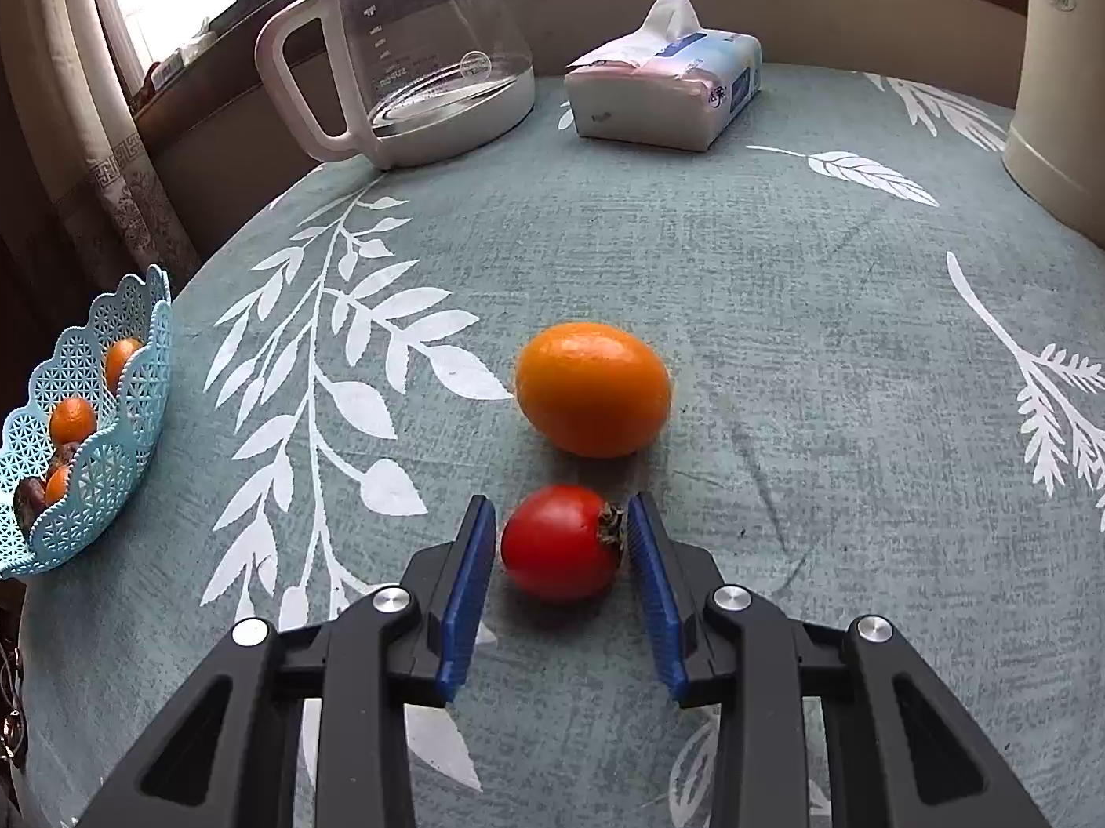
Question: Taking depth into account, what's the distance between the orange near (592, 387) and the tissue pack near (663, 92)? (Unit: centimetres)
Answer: Roughly 19.8cm in a straight line.

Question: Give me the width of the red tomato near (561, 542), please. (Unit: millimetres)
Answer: Around 29mm, I'd say.

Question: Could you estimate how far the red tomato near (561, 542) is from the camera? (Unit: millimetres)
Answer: The depth is 105mm.

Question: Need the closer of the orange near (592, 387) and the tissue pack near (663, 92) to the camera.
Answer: Should be the orange.

